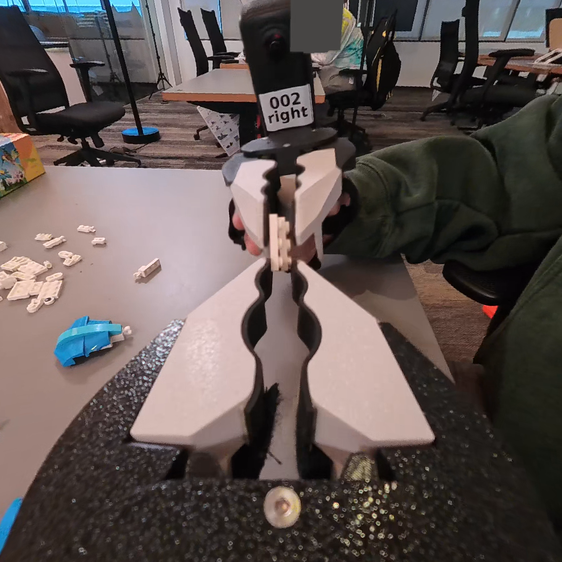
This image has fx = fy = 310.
Operator: From this vantage point, how far off is the point at <450, 159> in meters?
Robot: 0.31m
Operator: Need to know if the point at <117, 105> is further from the camera than the point at <214, 44>.
Robot: No
Operator: How far is the point at <549, 31> from me, looking through this camera in meters?
Robot: 2.64m
Operator: So how far away from us is the point at <115, 344> in this picture in meters?
Robot: 0.24m
Operator: How far away does the point at <357, 120> sit from the point where this was shot in meters?
Robot: 3.96m
Operator: How far away does the point at <326, 298> sit from the point where this was shot in meters?
Robot: 0.11m
